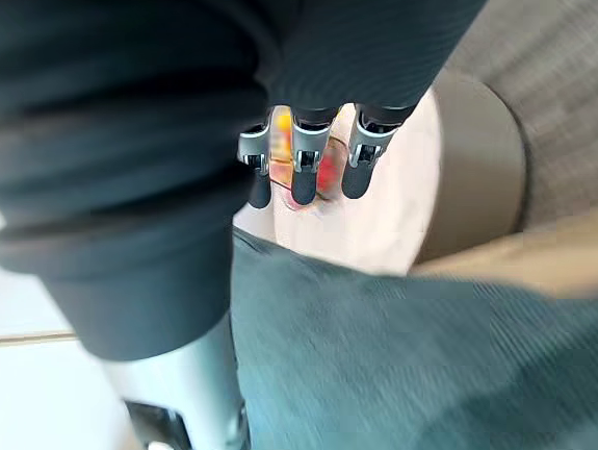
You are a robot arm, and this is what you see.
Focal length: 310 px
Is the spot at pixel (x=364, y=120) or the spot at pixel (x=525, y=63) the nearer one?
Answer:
spot at pixel (x=364, y=120)
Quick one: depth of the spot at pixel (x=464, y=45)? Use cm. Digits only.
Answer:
74.9
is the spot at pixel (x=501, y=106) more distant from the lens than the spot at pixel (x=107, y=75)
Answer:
yep
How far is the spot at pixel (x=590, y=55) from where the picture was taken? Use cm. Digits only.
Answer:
54.1
